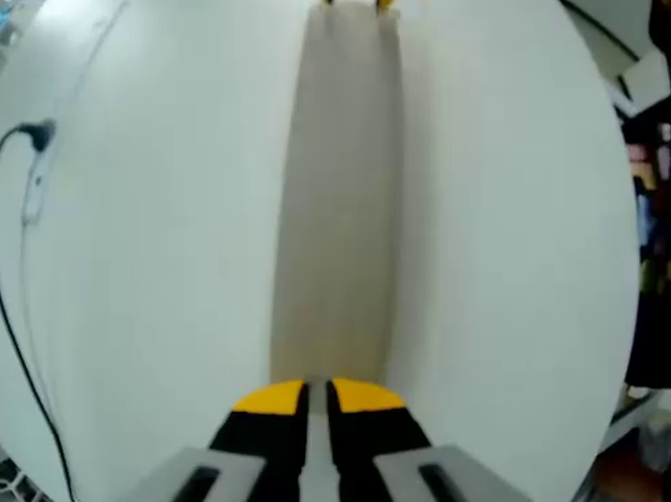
Of the white table at (x=162, y=204) and the cutlery case at (x=337, y=190), which sits deeper in the scene? the white table
Of the point at (x=471, y=82) and the point at (x=384, y=15), which sits deeper in the scene? the point at (x=471, y=82)
What is the depth value of the point at (x=438, y=363)? 147 millimeters
Distance of the point at (x=76, y=282) from the lens? 152 millimeters
